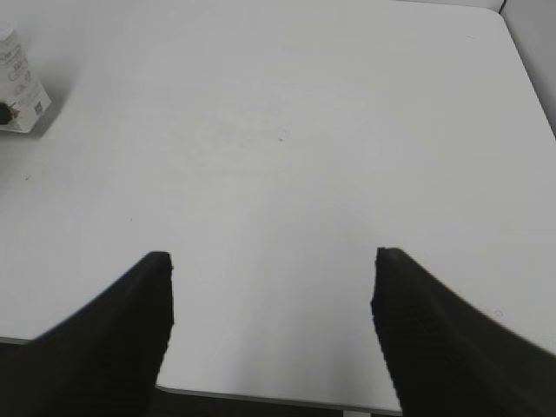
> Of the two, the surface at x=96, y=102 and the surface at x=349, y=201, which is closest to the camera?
surface at x=349, y=201
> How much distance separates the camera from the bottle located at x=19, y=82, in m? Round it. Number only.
0.39
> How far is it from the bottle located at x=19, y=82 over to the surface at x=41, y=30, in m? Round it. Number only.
0.22
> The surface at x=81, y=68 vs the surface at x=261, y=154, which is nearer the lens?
surface at x=261, y=154
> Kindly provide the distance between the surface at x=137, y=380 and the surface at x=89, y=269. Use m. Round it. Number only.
0.30
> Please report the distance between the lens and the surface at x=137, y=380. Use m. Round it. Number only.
0.09
